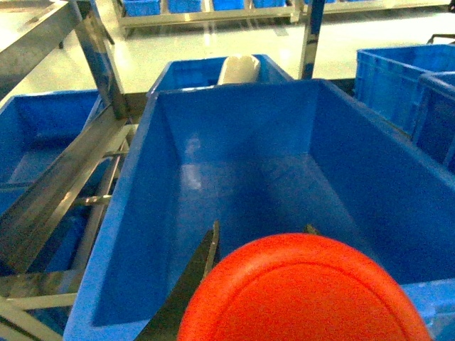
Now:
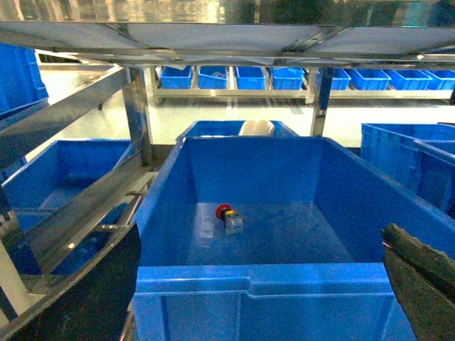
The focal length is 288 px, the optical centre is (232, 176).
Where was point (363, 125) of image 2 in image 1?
[359, 52]
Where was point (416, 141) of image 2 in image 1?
[422, 74]
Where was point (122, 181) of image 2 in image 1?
[97, 140]
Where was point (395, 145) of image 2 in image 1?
[396, 76]
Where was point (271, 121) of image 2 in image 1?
[256, 56]
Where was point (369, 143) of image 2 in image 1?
[365, 73]
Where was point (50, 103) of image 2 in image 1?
out of view
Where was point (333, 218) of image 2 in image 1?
[331, 173]
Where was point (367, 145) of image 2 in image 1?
[363, 77]
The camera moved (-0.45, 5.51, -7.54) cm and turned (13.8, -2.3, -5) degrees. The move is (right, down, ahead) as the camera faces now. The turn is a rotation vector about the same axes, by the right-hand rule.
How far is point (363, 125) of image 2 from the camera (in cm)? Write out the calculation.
In image 1: (359, 52)
Lens distortion: small
Without the rotation = (359, 52) rotated by (-13.8, 2.3, 5) degrees = (371, 137)
Parallax in y = 137 − 125 = 12 px
Pixels from centre = 137 − 176 = -39 px
Depth = (focal length × move down − pixels from centre × move ahead) / parallax = (288 × 5.51 − (-39) × (-7.54)) / 12 = (1586.88 − 294.06) / 12 = 1292.82 / 12 = 107.7 cm
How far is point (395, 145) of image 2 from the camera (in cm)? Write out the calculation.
In image 1: (396, 76)
Lens distortion: small
Without the rotation = (396, 76) rotated by (-13.8, 2.3, 5) degrees = (409, 162)
Parallax in y = 162 − 145 = 17 px
Pixels from centre = 162 − 176 = -14 px
Depth = (focal length × move down − pixels from centre × move ahead) / parallax = (288 × 5.51 − (-14) × (-7.54)) / 17 = (1586.88 − 105.56) / 17 = 1481.32 / 17 = 87.1 cm
